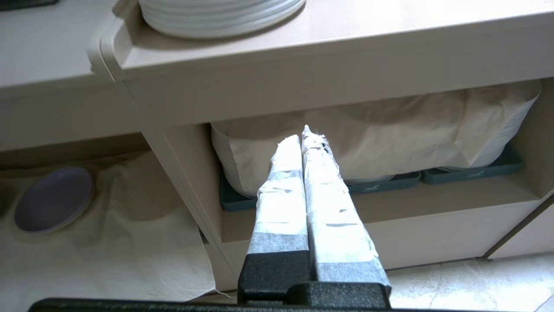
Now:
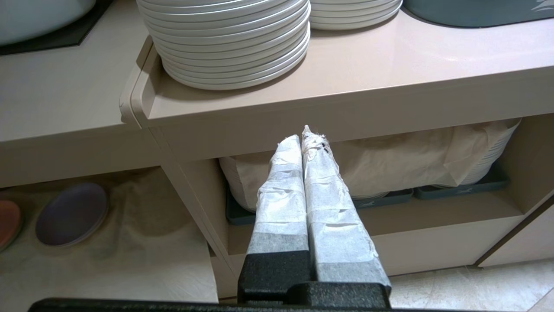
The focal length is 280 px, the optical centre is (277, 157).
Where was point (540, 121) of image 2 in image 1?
out of view
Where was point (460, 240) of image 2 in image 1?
[470, 229]
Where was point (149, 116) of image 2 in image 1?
[123, 65]
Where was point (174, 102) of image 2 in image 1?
[153, 51]
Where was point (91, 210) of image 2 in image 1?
[75, 195]
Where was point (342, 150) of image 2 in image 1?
[344, 125]
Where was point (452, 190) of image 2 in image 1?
[462, 174]
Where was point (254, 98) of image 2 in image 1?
[245, 44]
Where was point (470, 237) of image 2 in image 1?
[481, 225]
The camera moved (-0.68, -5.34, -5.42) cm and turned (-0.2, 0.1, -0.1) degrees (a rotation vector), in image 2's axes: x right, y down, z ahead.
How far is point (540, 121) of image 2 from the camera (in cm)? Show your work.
Match in image 1: out of view, so can't triangulate
Depth ≈ 71.9 cm
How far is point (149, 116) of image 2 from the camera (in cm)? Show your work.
Match in image 1: (123, 65)
Lens distortion: small
Without the rotation = (123, 65) rotated by (0.2, -0.1, 0.1) degrees = (122, 64)
Shift in y = 64 - 116 = -52 px
Pixels from centre = 64 - 157 = -93 px
Depth = (focal length * move down - pixels from centre * move ahead) / shift = (280 * (-5.34) - (-93) * (-5.42)) / (-52) = (-1495.2 - 504.06) / (-52) = -1999.26 / (-52) = 38.4 cm
